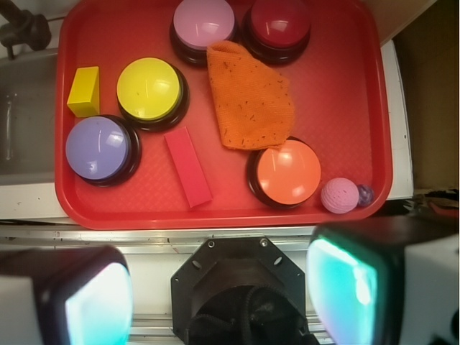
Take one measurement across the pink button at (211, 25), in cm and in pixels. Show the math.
True span ≈ 7.0 cm
Opposite edges: (174, 25), (234, 25)
Apparent span = 234 - 174 = 60 px
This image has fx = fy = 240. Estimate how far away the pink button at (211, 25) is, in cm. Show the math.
Depth = focal length · true span / apparent span = 240 · 7.0 / 60 = 28.0 cm
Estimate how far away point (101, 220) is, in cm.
27.3
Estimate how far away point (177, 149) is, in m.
0.28
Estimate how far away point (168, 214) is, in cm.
28.1
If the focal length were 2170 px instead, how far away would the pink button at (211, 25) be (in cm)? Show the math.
Depth = focal length · true span / apparent span = 2170 · 7.0 / 60 = 253.2 cm
